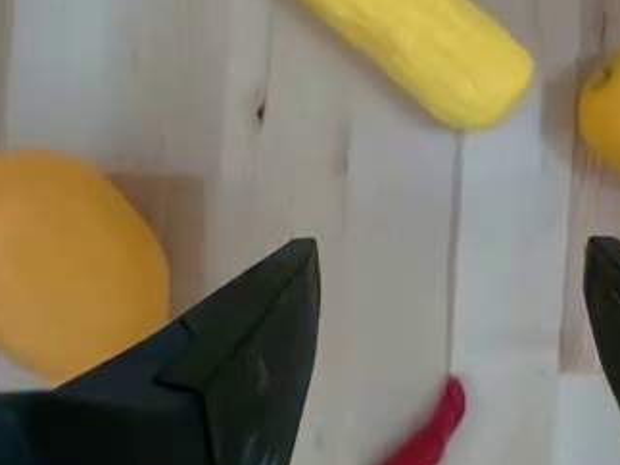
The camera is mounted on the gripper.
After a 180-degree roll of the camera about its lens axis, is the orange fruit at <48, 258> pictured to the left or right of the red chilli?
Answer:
right
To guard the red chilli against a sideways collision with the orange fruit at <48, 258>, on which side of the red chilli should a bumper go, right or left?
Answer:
left
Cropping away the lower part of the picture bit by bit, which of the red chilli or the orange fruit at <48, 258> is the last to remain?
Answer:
the orange fruit
